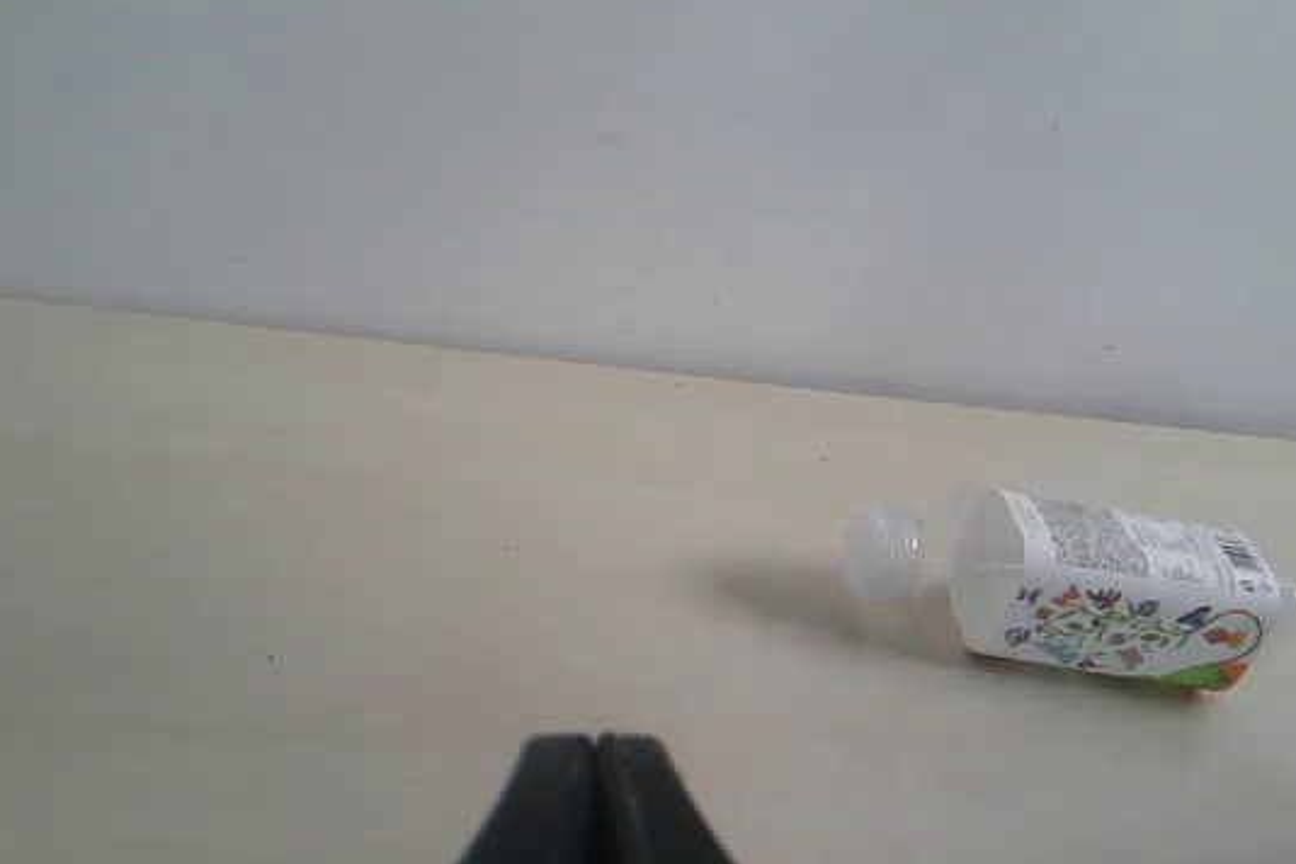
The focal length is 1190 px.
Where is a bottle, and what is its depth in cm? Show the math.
Position in the image: (1015, 576)
Opposite edges: (1058, 667), (1085, 506)
Size in pixels = √((1085 − 1058)² + (667 − 506)²) = 163 px
True size ≈ 6.8 cm
Distance from the camera = focal length × true size ÷ size in pixels = 1190 × 6.8 ÷ 163 = 49.6 cm
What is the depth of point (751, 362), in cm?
68.3
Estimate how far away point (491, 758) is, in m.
0.41
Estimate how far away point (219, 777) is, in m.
0.38
